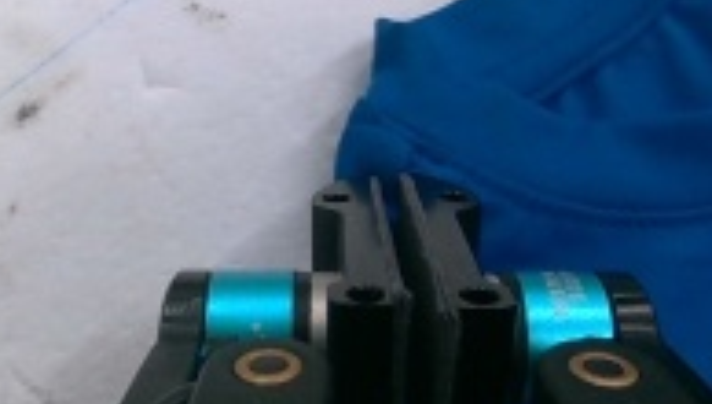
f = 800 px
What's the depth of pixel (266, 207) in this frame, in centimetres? Approximately 11.7 centimetres.
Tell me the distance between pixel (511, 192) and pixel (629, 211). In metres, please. Approximately 0.028 metres.
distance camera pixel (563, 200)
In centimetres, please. Approximately 11.5 centimetres.
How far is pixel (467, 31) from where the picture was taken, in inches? Approximately 5.2 inches.
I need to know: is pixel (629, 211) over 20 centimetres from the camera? No.
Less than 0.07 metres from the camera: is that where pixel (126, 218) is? No.
